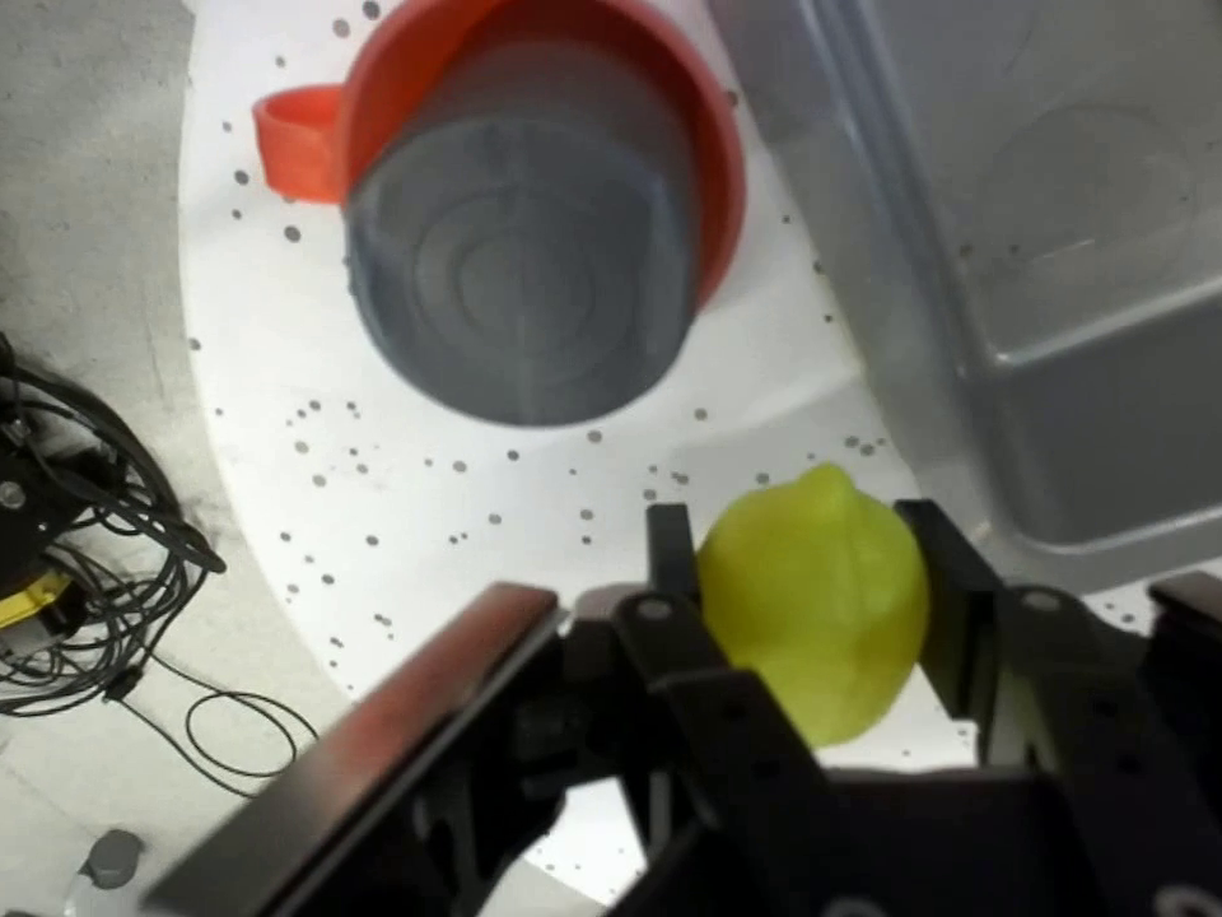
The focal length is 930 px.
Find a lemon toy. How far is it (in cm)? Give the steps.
Location: (811, 611)
Opposite edges: (734, 502), (904, 686)
Span in pixels = √((904 − 734)² + (686 − 502)²) = 251 px
Actual span ≈ 3.9 cm
Distance = focal length × actual span / span in pixels = 930 × 3.9 / 251 = 14.5 cm
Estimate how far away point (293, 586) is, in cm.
23.8
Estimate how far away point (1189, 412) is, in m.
0.22
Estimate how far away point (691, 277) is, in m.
0.11
